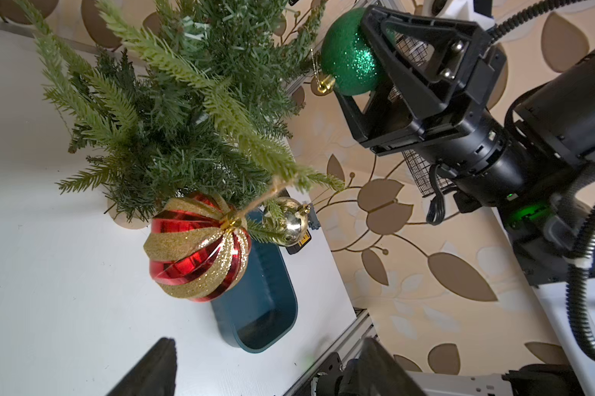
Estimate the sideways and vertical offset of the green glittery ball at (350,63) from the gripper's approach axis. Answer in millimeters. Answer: 65 mm to the right / 91 mm up
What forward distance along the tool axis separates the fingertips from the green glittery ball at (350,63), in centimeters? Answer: Approx. 16.8 cm
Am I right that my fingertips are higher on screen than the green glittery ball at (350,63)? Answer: No
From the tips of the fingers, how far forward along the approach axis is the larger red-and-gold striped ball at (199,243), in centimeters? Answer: Approx. 7.0 cm
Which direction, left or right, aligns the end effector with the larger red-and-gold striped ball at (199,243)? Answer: Left
